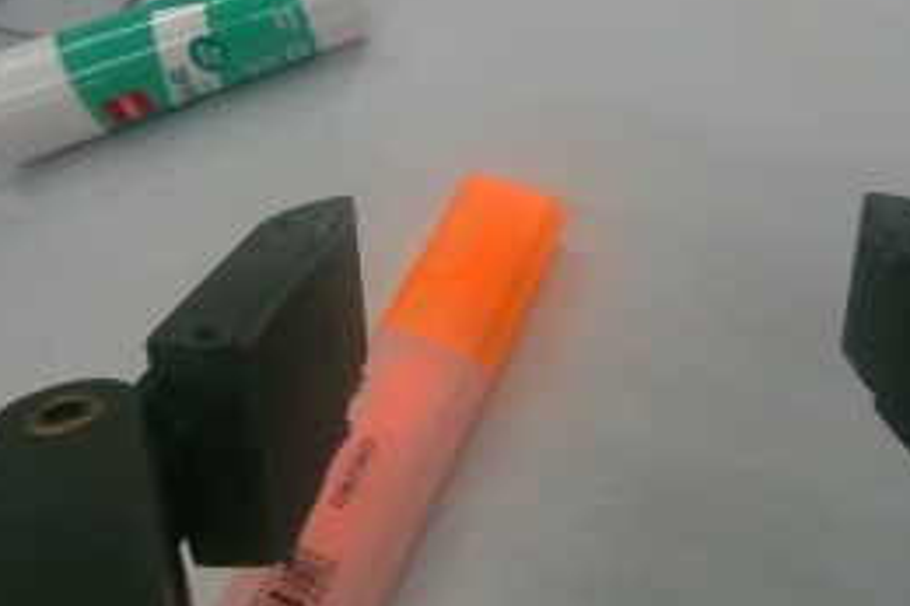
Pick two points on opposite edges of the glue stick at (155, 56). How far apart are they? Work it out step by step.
True span ≈ 2.4 cm
Endpoints: (139, 8), (173, 108)
Span in the image = √((173 - 139)² + (108 - 8)²) = 106 px
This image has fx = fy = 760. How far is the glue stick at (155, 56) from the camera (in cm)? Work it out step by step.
Depth = focal length × true span / span in the image = 760 × 2.4 / 106 = 17.2 cm
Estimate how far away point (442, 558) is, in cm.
13.8
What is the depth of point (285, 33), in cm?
19.1
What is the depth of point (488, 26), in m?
0.211
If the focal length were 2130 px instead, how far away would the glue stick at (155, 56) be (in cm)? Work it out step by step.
Depth = focal length × true span / span in the image = 2130 × 2.4 / 106 = 48.2 cm
